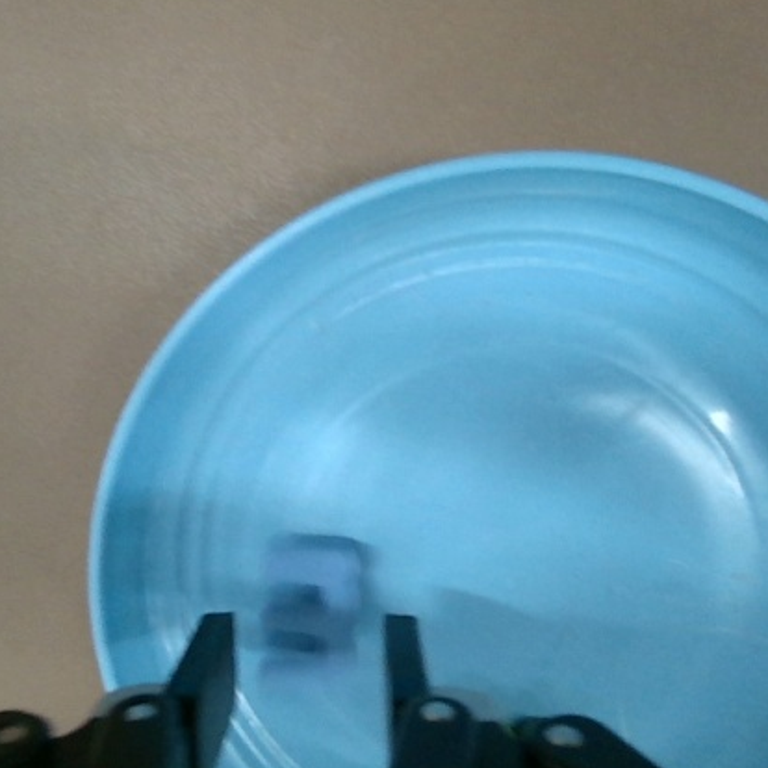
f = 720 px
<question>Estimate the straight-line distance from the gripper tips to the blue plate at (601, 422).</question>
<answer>9 centimetres.</answer>
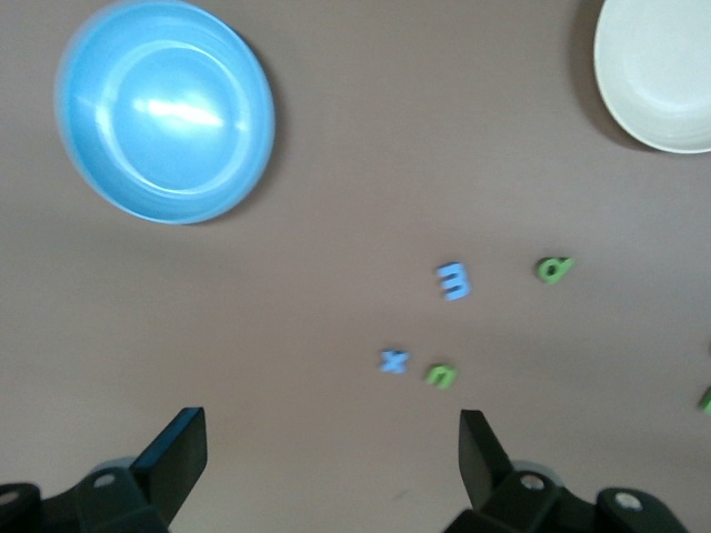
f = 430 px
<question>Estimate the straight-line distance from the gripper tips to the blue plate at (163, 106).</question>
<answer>38 centimetres.</answer>
